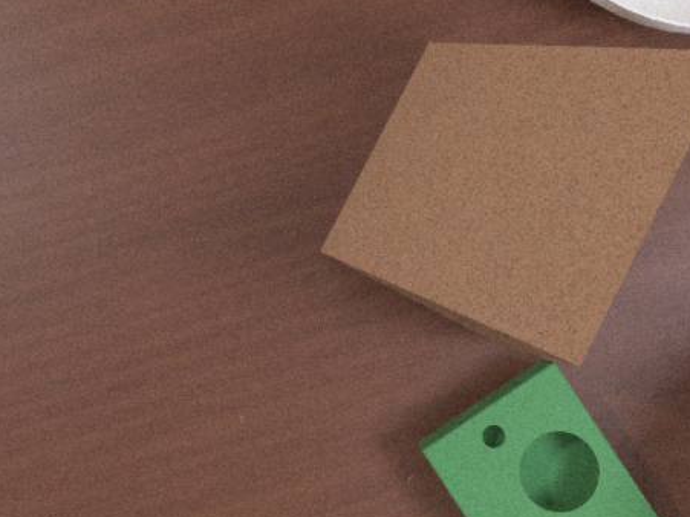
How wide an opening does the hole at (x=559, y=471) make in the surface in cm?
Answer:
2.9
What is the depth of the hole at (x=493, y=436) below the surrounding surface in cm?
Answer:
0.7
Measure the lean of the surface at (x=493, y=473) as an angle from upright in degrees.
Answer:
90
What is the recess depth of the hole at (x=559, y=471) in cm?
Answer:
1.5
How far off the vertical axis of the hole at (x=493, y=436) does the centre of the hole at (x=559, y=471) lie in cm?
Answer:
2.7
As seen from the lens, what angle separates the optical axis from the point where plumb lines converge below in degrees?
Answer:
3
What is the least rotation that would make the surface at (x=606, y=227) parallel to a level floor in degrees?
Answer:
57
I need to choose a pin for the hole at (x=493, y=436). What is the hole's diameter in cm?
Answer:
0.8
